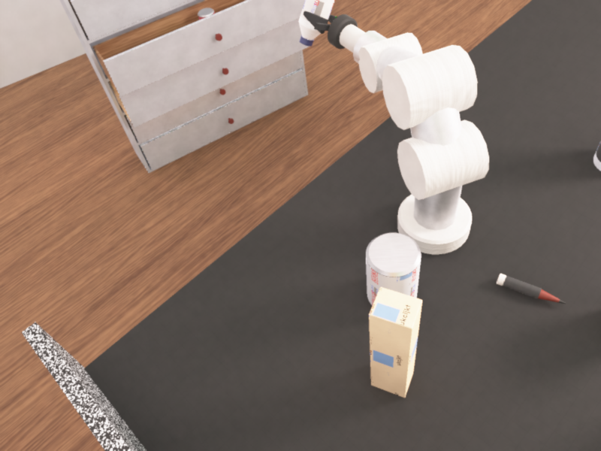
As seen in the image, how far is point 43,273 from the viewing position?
2.104 meters

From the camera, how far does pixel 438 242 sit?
0.790m

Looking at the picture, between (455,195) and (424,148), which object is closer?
(424,148)

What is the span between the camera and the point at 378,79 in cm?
94.6

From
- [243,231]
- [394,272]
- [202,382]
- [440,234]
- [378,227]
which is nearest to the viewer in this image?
[394,272]

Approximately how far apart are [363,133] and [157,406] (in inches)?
74.60

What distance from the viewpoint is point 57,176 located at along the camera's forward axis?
2477mm

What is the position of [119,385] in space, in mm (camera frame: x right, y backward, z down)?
(-261, -739, 231)

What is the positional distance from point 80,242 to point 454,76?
192.8cm

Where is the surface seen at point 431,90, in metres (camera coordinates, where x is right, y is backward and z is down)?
(0.167, -0.654, -0.172)

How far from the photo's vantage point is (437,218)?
0.779m

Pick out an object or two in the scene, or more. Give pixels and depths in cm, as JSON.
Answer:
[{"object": "bottle", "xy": [306, 25], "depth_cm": 108.9}, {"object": "can", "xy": [392, 264], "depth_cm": 68.2}, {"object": "marker", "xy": [526, 289], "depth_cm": 74.2}, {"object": "box", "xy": [394, 340], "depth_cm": 56.6}]

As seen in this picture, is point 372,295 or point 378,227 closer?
point 372,295

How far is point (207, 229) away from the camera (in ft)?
7.051

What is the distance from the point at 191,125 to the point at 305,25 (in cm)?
136.7

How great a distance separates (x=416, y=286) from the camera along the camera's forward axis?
72.6 cm

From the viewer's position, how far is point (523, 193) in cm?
87.3

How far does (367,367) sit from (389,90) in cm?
38.4
